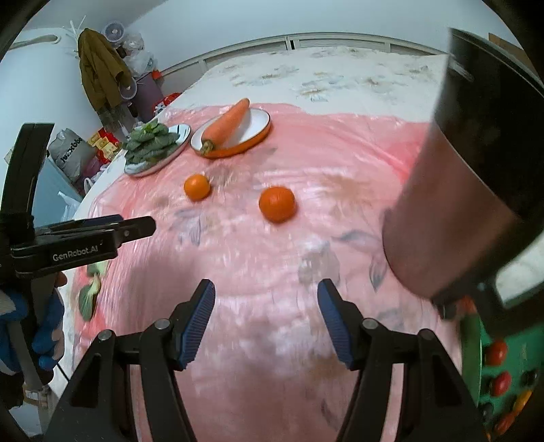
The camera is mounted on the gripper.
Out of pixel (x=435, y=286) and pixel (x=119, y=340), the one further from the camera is pixel (x=435, y=286).
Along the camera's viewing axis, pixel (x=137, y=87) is 52.7 in out.
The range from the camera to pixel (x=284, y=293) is 7.9 in.
